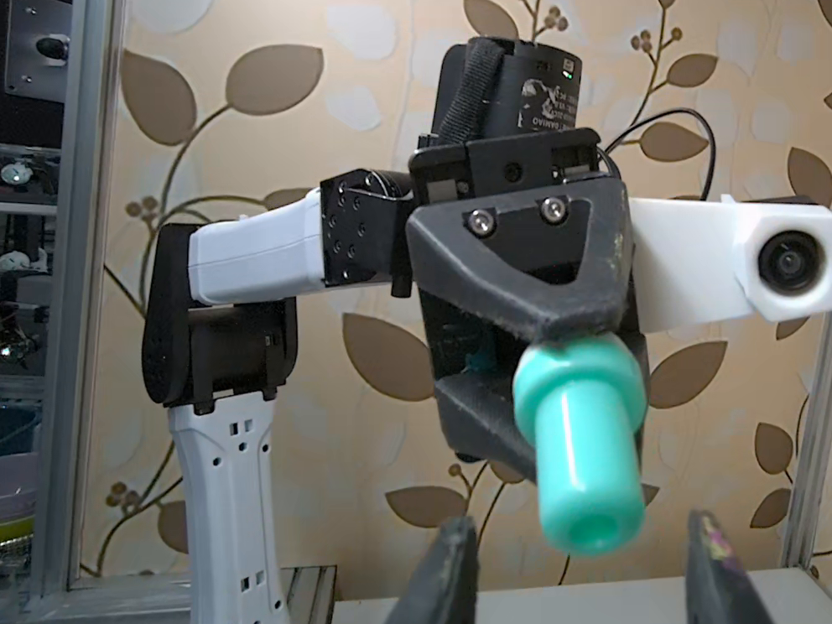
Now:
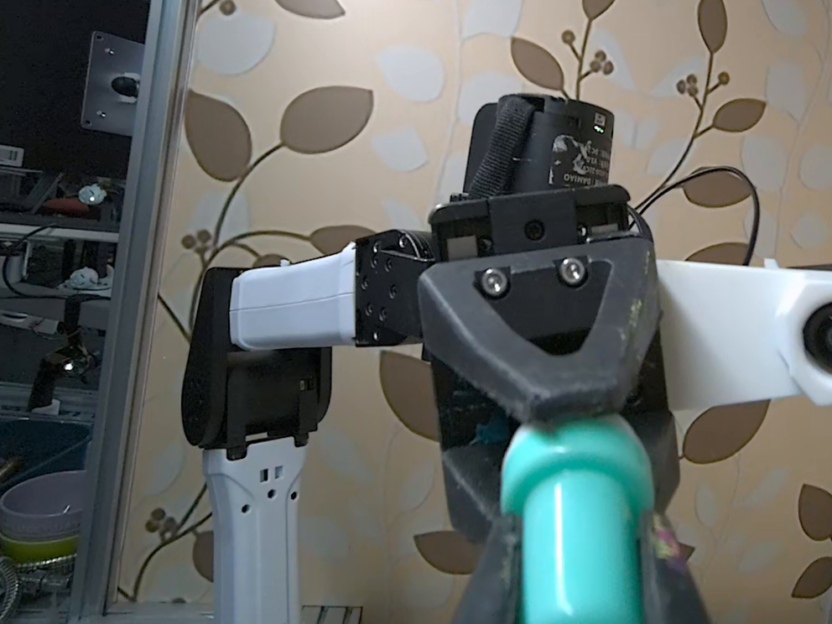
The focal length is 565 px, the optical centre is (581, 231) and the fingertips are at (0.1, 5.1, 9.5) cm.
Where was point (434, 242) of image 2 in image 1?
[410, 185]
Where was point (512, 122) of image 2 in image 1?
[482, 65]
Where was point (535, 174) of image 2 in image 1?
[505, 117]
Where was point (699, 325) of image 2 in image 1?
[664, 258]
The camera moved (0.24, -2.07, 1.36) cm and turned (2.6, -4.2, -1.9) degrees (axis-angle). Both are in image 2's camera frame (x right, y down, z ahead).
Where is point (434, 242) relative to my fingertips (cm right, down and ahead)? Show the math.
In image 1: (410, 185)
Lens distortion: small, but non-square pixels can throw off triangulation
Depth by eye: about 19.5 cm
Right of the camera = (x - centre x) * depth / focal length = (434 - 581) * 19.5 / 565 = -5.1 cm
Down from the camera = (y - centre y) * depth / focal length = (242 - 231) * 19.5 / 565 = 0.4 cm
Offset = (right, down, depth) - fingertips = (-5.1, 0.4, 19.5) - (0.1, 5.1, 9.5) = (-5.2, -4.7, 10.0) cm
Between the fingers? no
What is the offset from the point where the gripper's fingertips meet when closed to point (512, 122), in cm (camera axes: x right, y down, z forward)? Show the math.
In image 1: (482, 65)
Lens distortion: small, but non-square pixels can throw off triangulation
Depth by eye: about 26.5 cm
Right of the camera: about -3.2 cm
Down from the camera: about -4.7 cm
Offset = (right, down, depth) - fingertips = (-3.2, -4.7, 26.5) - (0.1, 5.1, 9.5) = (-3.3, -9.8, 17.0) cm
Between the fingers? no
